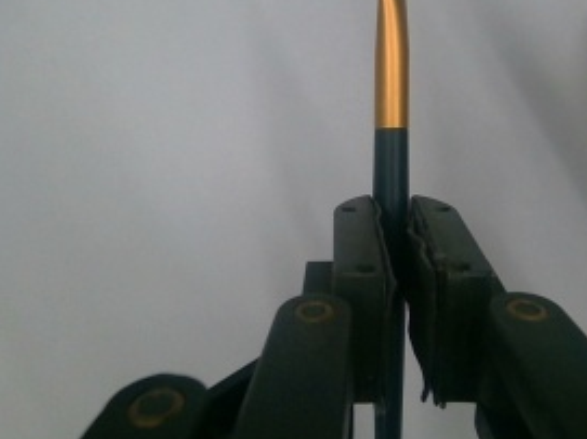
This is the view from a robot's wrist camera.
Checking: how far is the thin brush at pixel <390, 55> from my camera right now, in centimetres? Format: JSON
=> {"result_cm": 8.2}
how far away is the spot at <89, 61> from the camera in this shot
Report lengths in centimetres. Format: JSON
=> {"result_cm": 17.0}
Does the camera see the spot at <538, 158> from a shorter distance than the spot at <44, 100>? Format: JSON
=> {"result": true}
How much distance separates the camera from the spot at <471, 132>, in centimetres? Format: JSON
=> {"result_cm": 15.2}
